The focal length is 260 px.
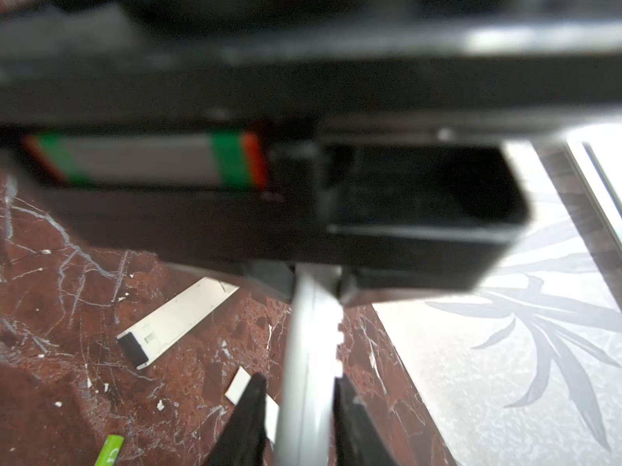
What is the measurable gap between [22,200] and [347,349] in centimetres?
41.5

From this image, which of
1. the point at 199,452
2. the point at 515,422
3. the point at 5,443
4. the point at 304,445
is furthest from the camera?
the point at 515,422

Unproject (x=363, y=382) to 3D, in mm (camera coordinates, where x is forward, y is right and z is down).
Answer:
(425, 83, 224)

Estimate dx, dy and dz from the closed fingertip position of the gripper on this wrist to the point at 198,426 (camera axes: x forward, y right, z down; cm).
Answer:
(12.0, -8.8, 10.2)

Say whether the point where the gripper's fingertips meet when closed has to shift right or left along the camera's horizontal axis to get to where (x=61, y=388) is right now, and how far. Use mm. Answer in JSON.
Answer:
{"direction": "left", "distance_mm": 156}

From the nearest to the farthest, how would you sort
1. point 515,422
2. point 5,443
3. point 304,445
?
point 304,445, point 5,443, point 515,422

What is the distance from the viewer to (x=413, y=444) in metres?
0.464

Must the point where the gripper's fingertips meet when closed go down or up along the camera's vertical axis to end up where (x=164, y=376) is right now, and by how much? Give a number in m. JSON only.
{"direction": "down", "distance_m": 0.060}

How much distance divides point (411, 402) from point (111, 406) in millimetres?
514

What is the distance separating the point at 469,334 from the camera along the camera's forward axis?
1.766 ft

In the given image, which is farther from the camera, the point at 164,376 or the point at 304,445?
the point at 164,376

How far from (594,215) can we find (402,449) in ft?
1.480

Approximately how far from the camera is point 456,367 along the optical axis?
1.848ft

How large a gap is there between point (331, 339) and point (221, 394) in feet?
0.695

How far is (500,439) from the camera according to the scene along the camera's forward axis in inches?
22.02

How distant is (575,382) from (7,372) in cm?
74.3

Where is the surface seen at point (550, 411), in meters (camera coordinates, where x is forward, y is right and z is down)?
(0.511, 0.441, 0.308)

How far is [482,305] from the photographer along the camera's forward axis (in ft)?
1.700

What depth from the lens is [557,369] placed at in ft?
1.610

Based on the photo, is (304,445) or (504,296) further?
(504,296)

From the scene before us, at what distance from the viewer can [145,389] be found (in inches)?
7.71

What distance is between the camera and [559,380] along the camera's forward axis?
0.494 m

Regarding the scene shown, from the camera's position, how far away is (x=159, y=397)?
201 millimetres

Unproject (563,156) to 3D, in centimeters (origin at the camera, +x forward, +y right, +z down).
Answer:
(42.3, 38.1, -10.9)

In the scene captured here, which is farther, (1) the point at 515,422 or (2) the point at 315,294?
(1) the point at 515,422

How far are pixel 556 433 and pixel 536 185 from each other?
437mm

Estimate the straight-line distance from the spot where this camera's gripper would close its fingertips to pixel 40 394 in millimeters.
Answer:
177
